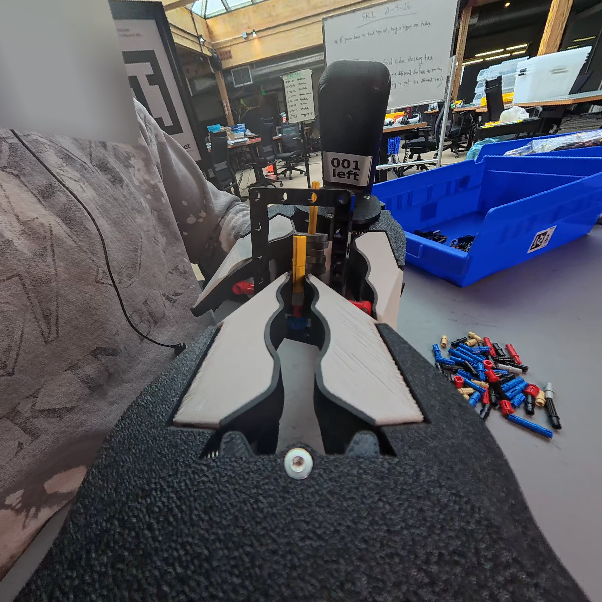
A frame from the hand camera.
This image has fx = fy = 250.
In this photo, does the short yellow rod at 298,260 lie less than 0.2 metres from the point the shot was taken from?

Yes

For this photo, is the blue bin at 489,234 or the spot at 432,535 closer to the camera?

The spot at 432,535

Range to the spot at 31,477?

About 16.6 centimetres

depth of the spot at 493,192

About 49.3 centimetres

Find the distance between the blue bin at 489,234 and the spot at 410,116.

About 302.7 centimetres

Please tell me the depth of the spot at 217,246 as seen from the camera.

About 39.1 centimetres

